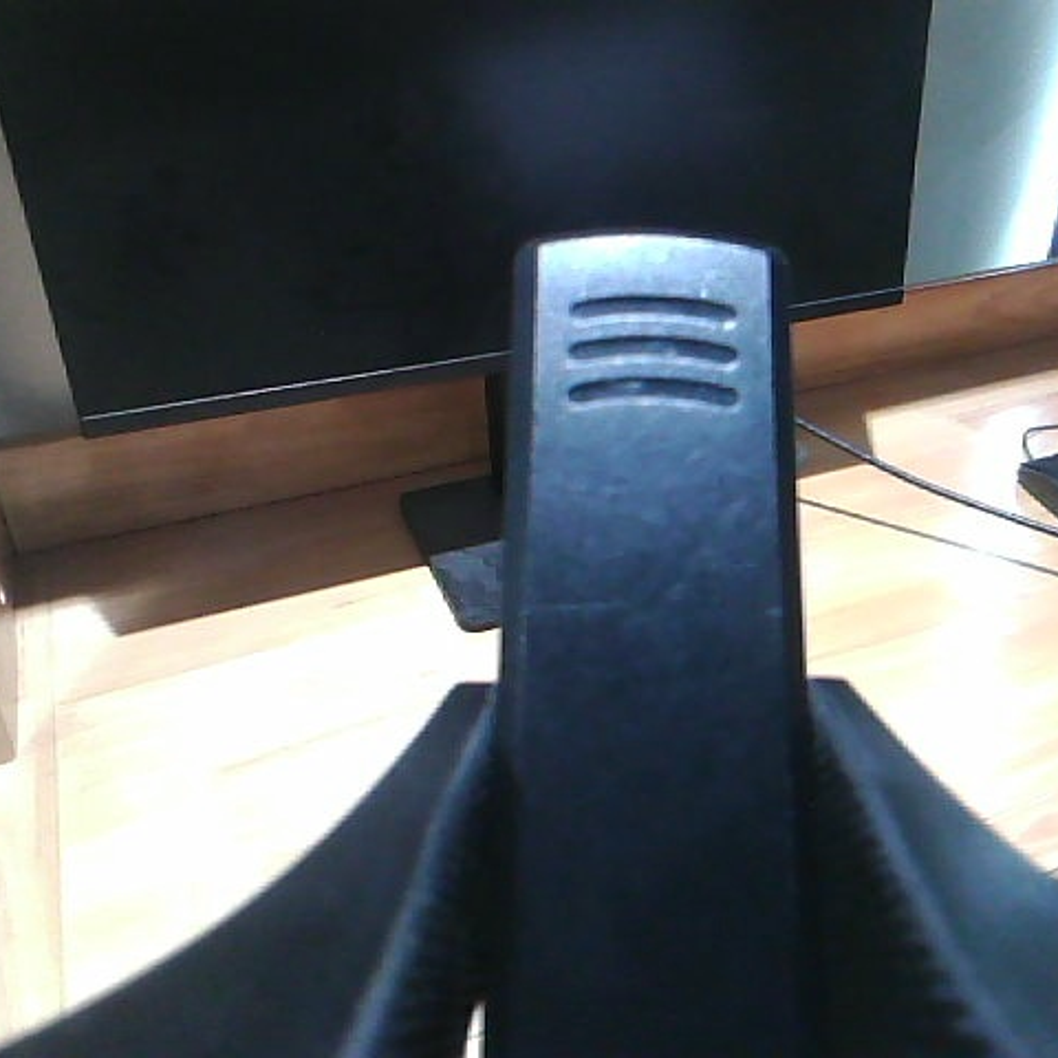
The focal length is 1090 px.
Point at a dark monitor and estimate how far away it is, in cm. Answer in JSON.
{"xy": [413, 177], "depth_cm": 61.1}
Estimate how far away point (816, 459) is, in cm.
85.9
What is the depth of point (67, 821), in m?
0.546
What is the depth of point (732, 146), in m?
0.690
